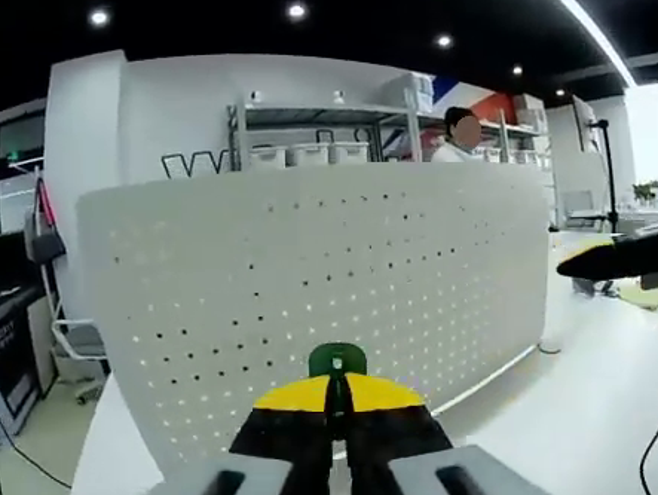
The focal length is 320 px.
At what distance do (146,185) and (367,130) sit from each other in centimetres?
311.7

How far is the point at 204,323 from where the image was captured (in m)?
0.28

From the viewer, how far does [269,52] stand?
2.58 meters

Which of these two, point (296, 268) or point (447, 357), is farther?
point (447, 357)

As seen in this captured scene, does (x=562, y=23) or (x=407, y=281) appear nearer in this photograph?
(x=407, y=281)

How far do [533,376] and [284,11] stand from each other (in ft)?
10.58

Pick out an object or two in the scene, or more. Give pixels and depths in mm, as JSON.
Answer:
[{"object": "person", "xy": [455, 136], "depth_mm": 1658}, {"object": "white table", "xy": [562, 415], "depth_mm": 323}, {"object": "tall white perforated mounting plate", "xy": [324, 266], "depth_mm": 322}]

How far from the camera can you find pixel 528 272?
19.13 inches

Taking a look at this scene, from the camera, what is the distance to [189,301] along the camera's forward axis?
0.27 m

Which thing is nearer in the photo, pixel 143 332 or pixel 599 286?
pixel 143 332

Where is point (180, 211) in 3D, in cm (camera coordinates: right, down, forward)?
(-13.4, -3.1, 26.0)

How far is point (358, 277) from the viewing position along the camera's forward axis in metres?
0.34

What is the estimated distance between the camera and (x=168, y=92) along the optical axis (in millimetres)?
2254

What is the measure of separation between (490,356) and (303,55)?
10.315ft

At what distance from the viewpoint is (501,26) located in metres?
2.57

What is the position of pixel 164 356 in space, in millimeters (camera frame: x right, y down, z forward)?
(-160, 108, 264)

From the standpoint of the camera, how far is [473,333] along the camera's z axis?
43.2 centimetres

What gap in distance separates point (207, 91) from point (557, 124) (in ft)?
18.36
